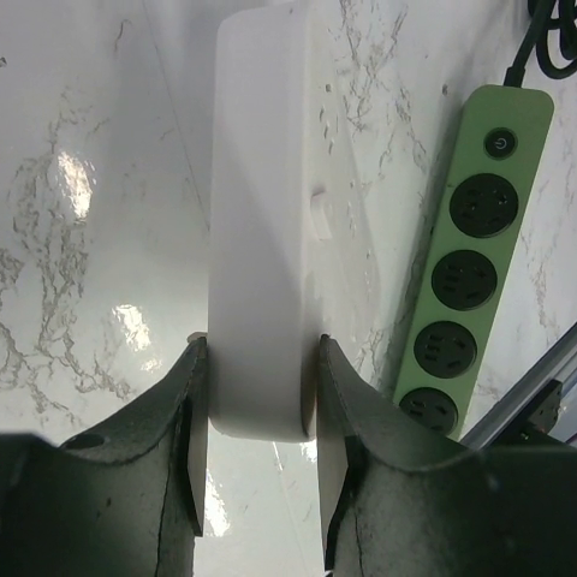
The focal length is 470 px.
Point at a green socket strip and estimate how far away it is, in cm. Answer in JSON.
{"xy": [505, 123], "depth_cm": 26.3}
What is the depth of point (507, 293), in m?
0.408
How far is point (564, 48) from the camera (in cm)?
29.7
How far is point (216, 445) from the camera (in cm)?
24.5
